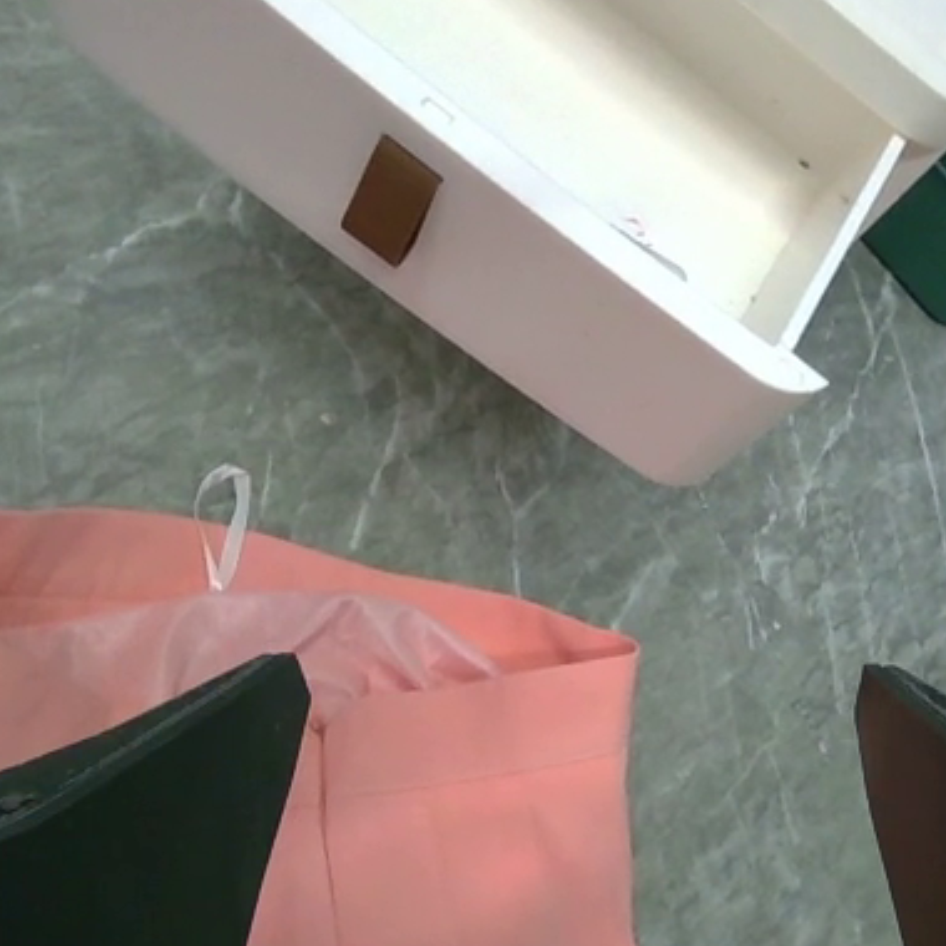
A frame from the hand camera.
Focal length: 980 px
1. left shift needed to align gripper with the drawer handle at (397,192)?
Yes
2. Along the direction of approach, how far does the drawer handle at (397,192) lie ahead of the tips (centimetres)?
About 17.9 cm
